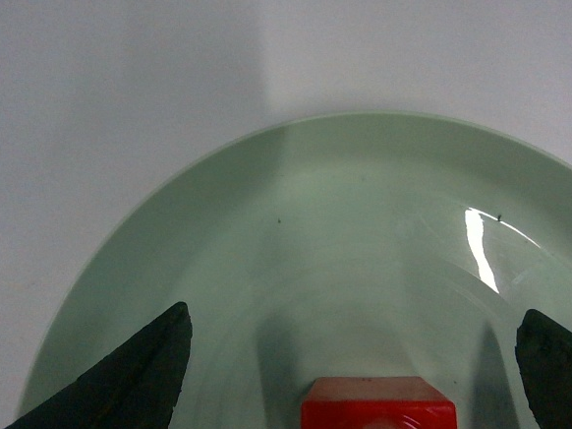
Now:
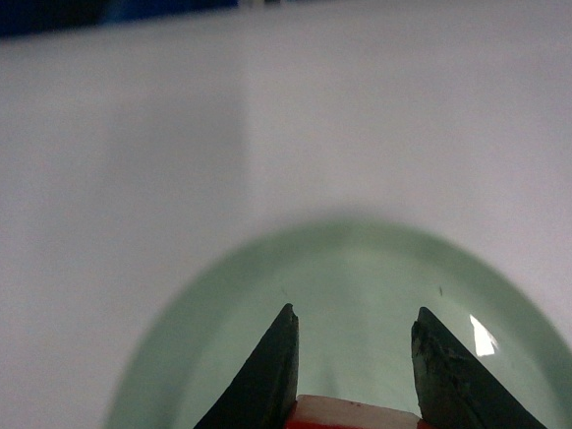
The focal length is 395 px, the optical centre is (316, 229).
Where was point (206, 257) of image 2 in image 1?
[140, 174]
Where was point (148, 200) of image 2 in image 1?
[66, 108]
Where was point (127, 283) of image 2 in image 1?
[39, 212]
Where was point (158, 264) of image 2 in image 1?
[79, 186]
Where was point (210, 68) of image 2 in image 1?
out of view
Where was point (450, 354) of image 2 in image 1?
on the gripper
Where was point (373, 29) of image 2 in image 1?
out of view
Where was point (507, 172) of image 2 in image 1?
[530, 48]
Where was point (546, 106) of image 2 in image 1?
out of view
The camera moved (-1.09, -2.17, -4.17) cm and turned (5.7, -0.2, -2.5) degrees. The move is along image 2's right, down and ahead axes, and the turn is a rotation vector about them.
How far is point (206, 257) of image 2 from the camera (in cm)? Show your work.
Same point in image 1: (140, 174)
Lens distortion: small
With the camera's turn undone = (140, 174) rotated by (-5.7, 0.2, 2.5) degrees = (145, 206)
Disparity in x = 145 − 206 = -61 px
Pixels from centre = 145 − 316 = -171 px
Depth = (focal length × move right − pixels from centre × move ahead) ÷ disparity = (395 × (-1.09) − (-171) × (-4.17)) ÷ (-61) = (-430.55 − 713.07) ÷ (-61) = -1143.62 ÷ (-61) = 18.7 cm
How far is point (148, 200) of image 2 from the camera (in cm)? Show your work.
Same point in image 1: (66, 108)
Lens distortion: small
With the camera's turn undone = (66, 108) rotated by (-5.7, 0.2, 2.5) degrees = (79, 140)
Disparity in x = 79 − 148 = -69 px
Pixels from centre = 79 − 316 = -237 px
Depth = (focal length × move right − pixels from centre × move ahead) ÷ disparity = (395 × (-1.09) − (-237) × (-4.17)) ÷ (-69) = (-430.55 − 988.29) ÷ (-69) = -1418.84 ÷ (-69) = 20.6 cm
